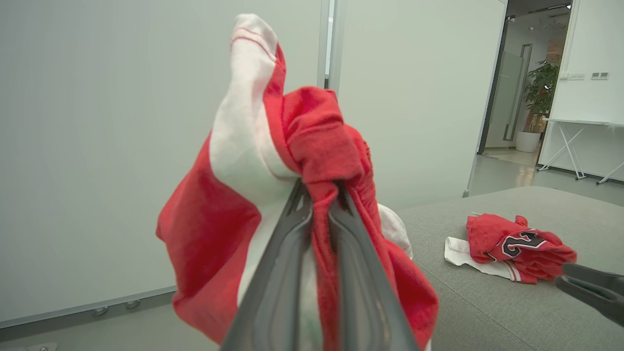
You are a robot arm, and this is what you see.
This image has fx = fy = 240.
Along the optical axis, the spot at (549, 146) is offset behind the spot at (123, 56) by 269.5 centimeters.
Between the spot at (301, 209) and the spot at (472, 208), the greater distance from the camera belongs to the spot at (472, 208).
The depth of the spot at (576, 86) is 285.5 centimeters.
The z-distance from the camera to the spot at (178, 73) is 59.8 centimeters.
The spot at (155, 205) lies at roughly 64.3 centimeters from the camera.
